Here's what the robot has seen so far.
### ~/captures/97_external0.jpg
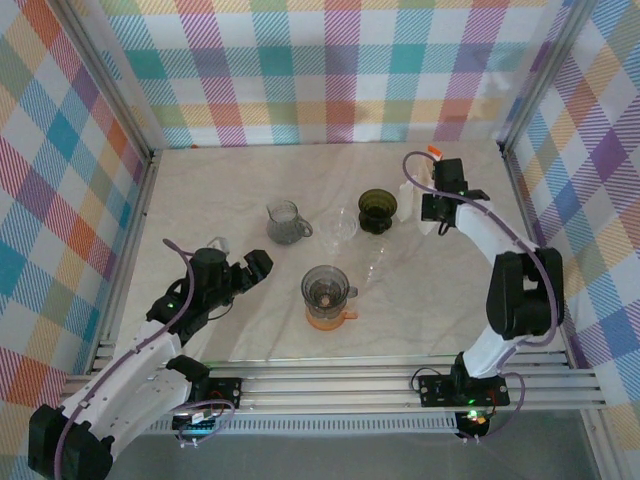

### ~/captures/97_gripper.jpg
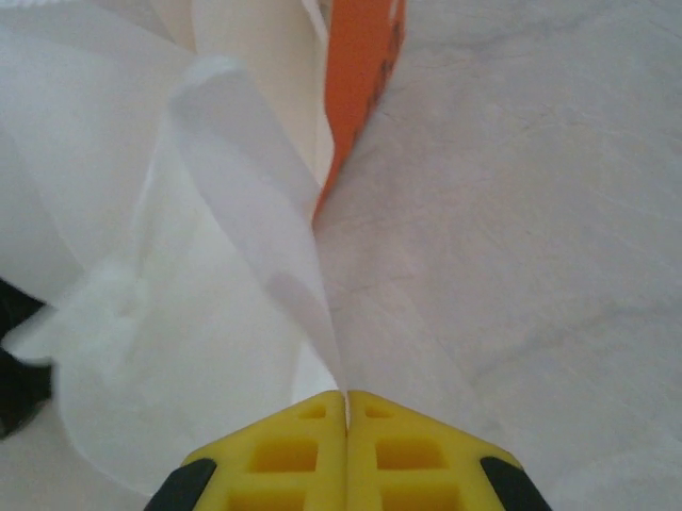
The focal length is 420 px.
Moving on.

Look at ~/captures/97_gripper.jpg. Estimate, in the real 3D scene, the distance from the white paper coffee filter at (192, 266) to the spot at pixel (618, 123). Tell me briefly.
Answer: Just about 24.2 cm.
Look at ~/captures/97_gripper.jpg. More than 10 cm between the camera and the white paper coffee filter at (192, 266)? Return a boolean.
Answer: True
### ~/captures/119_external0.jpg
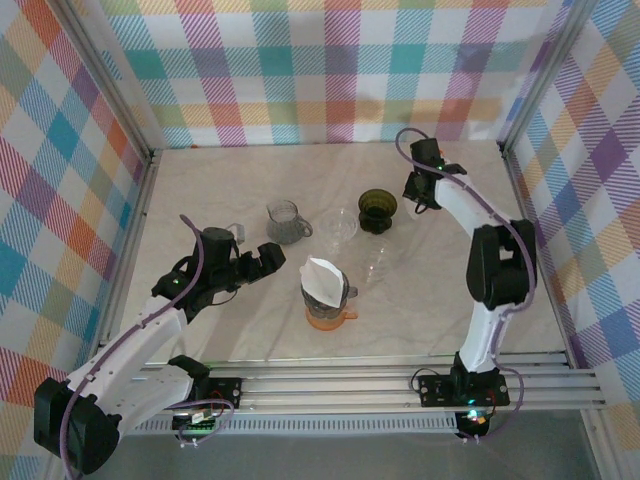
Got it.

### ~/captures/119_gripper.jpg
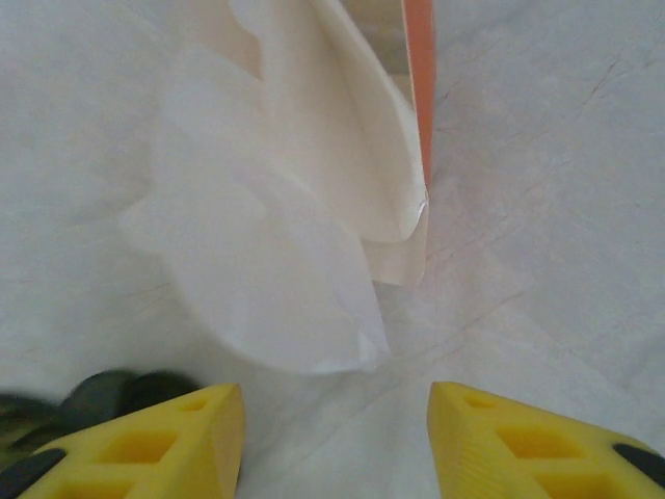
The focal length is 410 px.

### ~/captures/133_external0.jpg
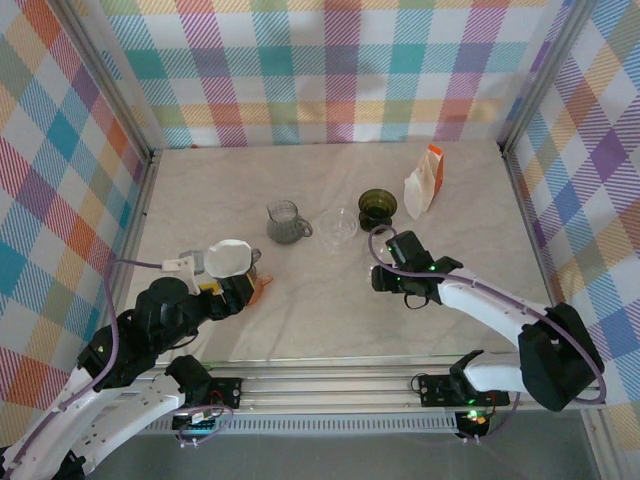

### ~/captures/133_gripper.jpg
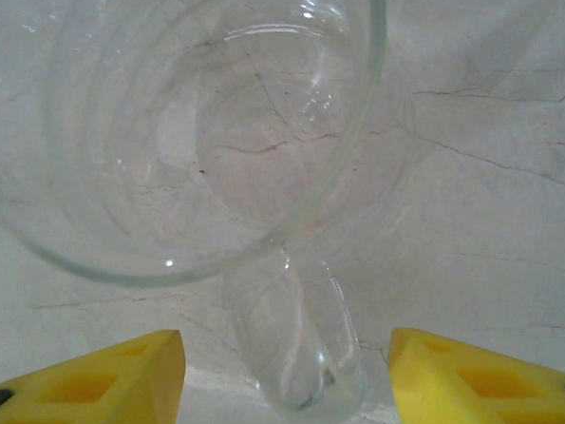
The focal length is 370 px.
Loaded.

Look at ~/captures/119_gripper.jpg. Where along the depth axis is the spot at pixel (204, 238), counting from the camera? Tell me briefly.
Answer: 20.5 cm from the camera.
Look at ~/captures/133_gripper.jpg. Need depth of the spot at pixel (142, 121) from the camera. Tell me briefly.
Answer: Looks like 16.4 cm.
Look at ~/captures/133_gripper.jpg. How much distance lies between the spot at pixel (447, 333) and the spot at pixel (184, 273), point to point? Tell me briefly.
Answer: 10.7 cm or so.
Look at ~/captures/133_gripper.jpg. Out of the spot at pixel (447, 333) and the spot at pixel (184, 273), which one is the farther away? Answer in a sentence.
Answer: It would be the spot at pixel (184, 273).
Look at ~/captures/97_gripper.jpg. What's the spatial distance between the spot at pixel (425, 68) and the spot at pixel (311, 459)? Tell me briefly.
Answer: ~21.7 cm
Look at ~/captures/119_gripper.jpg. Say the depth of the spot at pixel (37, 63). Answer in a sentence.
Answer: I'd say 22.7 cm.
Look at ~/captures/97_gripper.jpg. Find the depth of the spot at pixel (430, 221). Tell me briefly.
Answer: Somewhere near 21.6 cm.
